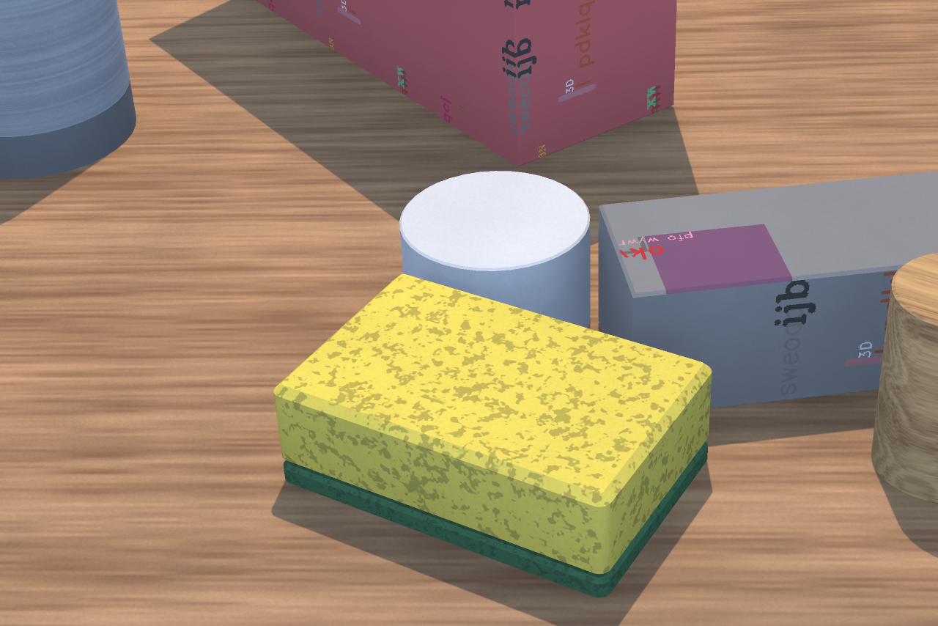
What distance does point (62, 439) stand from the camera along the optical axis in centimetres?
42.2

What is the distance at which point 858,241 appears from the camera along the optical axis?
16.28 inches

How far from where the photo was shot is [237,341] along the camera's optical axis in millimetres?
454

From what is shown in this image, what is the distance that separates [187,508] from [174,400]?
0.04 m

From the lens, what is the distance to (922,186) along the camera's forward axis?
43.4 cm

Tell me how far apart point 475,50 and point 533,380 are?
0.543ft

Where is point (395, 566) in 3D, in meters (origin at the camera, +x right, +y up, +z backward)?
(-0.017, -0.057, -0.379)

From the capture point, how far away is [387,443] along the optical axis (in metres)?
0.38

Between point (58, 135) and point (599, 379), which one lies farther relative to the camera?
point (58, 135)

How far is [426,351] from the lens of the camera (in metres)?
0.40

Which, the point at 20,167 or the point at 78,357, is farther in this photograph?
the point at 20,167

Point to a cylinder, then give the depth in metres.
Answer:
[503,241], 0.430 metres

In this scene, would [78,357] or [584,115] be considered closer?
[78,357]

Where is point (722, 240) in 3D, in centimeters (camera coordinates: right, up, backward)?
(6.2, 1.8, -41.6)

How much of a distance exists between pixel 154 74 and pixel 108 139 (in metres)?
0.06

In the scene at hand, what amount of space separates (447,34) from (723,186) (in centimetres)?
9.9

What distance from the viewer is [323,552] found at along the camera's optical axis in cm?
38.4

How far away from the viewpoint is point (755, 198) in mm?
432
